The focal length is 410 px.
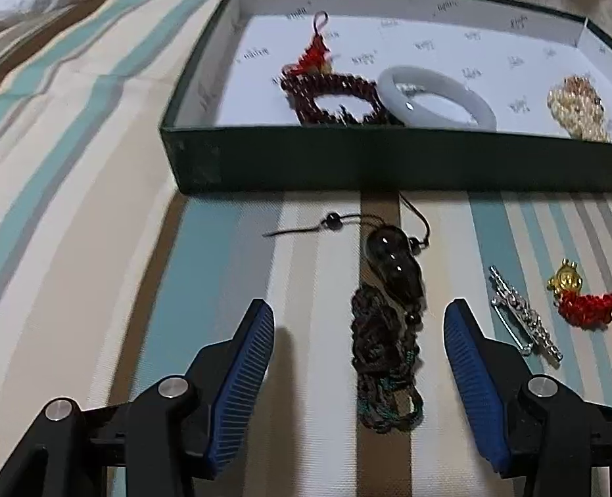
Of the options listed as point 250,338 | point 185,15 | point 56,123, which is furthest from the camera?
point 185,15

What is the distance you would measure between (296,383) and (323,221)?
2.62 inches

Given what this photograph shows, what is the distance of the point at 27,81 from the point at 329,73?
237mm

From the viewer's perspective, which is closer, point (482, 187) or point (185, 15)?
point (482, 187)

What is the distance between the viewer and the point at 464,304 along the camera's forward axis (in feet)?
0.367

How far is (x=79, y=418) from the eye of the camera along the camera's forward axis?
0.236ft

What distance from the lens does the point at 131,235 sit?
0.159m

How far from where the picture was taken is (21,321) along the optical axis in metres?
0.132

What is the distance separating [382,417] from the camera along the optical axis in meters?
0.116

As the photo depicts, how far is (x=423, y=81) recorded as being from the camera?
21.8 centimetres

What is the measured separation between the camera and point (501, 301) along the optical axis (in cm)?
13.8

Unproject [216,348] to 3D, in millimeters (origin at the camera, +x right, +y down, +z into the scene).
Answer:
(-22, 25, 97)

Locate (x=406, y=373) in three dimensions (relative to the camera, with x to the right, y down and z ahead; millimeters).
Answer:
(31, 40, 121)

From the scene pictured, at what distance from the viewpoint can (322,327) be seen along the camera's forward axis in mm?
137

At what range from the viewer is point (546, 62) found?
0.875 ft

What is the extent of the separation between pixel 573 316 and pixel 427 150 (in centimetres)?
9.0

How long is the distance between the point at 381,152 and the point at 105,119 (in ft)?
0.528

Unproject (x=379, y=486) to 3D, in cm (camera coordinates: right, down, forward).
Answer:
(1.9, 7.1, 10.4)

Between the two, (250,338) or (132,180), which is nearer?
(250,338)

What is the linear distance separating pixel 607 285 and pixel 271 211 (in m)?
0.152

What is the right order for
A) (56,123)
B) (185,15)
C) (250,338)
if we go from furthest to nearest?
(185,15) > (56,123) > (250,338)

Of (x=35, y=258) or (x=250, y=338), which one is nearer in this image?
(x=250, y=338)

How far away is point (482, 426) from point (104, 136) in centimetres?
21.7
